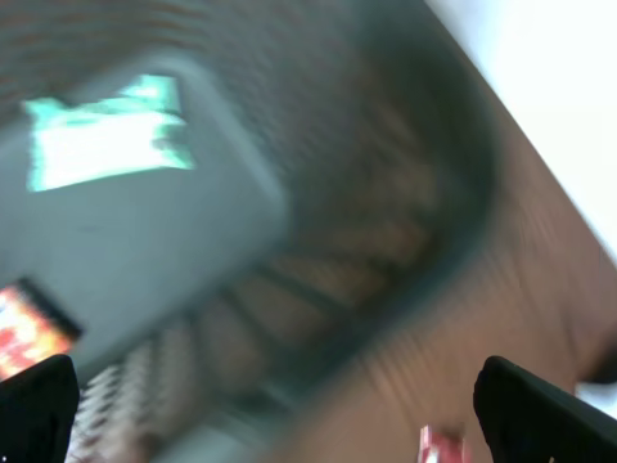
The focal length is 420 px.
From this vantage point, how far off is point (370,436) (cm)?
About 46.6 cm.
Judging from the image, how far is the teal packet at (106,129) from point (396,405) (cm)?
About 41.9 cm.
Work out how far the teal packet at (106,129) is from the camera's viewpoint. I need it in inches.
About 14.4 in.
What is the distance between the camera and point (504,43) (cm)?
About 47.7 cm.
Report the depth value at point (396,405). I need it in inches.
About 18.7 in.
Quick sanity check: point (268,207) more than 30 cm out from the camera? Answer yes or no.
Yes.
